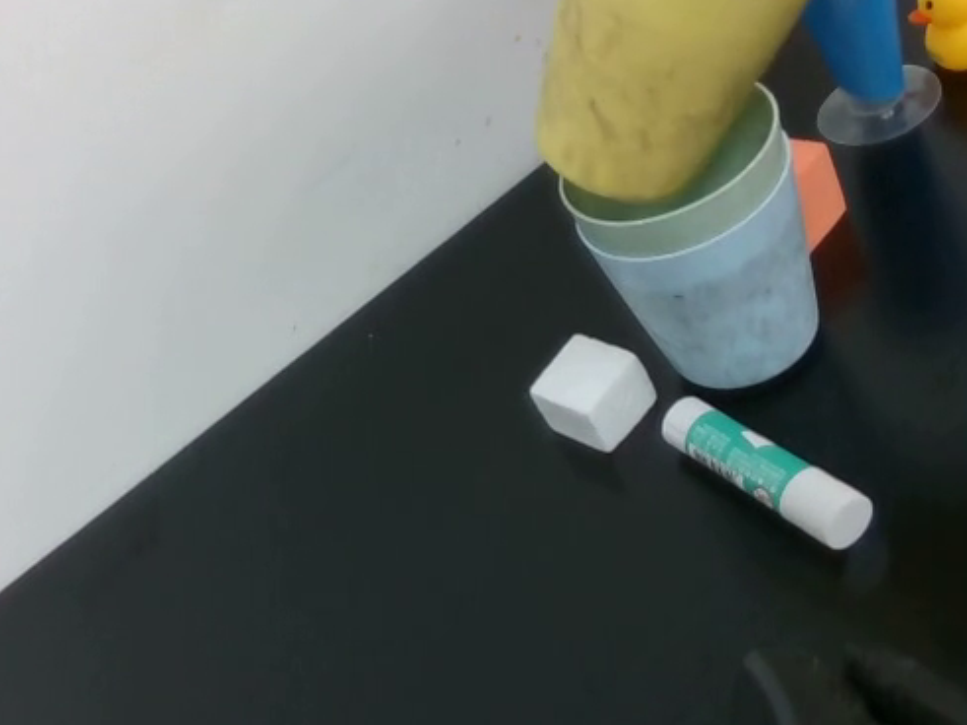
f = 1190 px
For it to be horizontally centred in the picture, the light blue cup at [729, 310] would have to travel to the left.
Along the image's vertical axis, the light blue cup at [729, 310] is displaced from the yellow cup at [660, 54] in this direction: down.
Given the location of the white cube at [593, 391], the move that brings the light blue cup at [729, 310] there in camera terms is 4.2 centimetres to the left, 2.8 centimetres down and 4.0 centimetres forward.
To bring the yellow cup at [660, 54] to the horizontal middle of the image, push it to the left.
